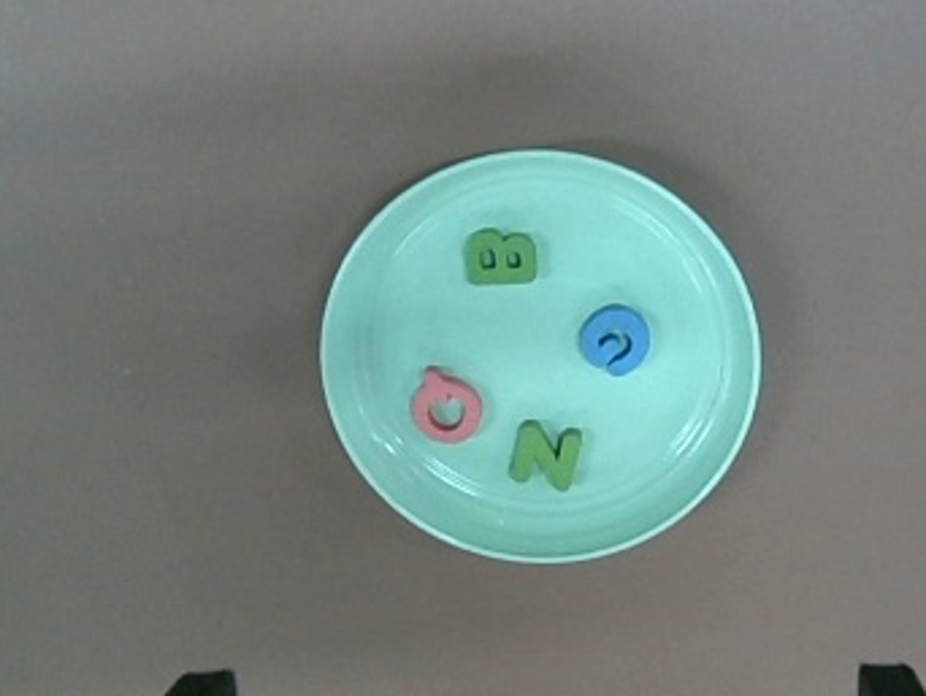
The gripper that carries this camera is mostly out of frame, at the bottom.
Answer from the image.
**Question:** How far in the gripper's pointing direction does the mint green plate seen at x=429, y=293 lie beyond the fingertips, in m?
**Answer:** Estimated 0.327m.

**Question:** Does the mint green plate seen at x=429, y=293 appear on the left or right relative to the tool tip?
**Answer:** The mint green plate seen at x=429, y=293? left.

